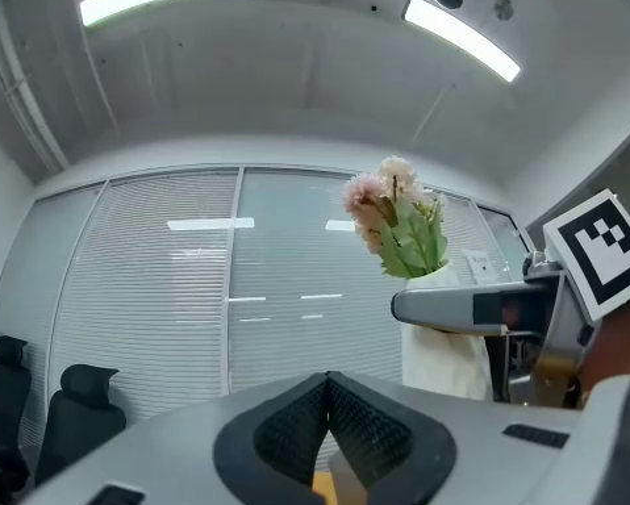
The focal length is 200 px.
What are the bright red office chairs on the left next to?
The office chairs on the left are black rather than red, and they are near the windows with blinds.

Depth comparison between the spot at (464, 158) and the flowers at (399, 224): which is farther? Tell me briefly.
That's the spot at (464, 158).

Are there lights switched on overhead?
Yes, bright light fixtures are glowing on the ceiling.

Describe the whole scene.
This is an indoor room with a grey ceiling and a wall of glass panels, most of them covered by horizontal blinds. Pink flowers with green leaves stand in a white vase on the right, near some mechanical equipment with a black-and-white marker. Dark gripper fingers fill the bottom centre, and black office chairs sit on the left.

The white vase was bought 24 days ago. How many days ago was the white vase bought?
24 days ago

